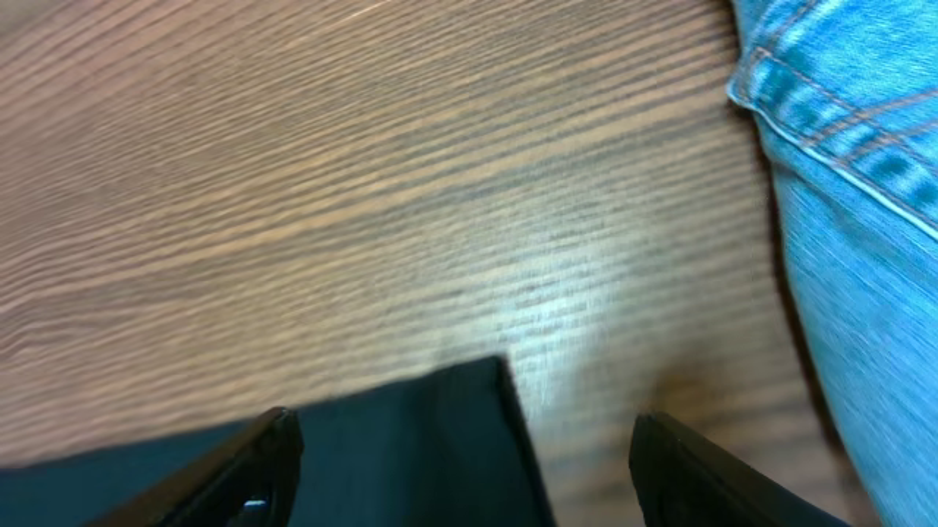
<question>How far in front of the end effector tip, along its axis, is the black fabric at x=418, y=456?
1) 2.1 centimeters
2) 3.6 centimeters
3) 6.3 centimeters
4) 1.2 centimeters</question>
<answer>2)</answer>
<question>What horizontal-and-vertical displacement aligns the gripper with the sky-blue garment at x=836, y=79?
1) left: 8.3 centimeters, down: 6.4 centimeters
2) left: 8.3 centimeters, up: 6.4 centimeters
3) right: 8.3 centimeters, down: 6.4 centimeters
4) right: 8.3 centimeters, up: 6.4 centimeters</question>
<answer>4)</answer>
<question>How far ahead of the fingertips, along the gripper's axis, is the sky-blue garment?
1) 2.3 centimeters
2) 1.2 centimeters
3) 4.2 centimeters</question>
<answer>3)</answer>
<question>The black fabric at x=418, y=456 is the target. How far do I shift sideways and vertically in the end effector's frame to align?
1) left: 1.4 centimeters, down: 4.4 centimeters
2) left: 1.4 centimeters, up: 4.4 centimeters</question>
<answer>1)</answer>
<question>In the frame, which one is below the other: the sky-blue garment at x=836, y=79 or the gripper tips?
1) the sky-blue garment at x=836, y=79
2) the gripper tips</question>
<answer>2)</answer>
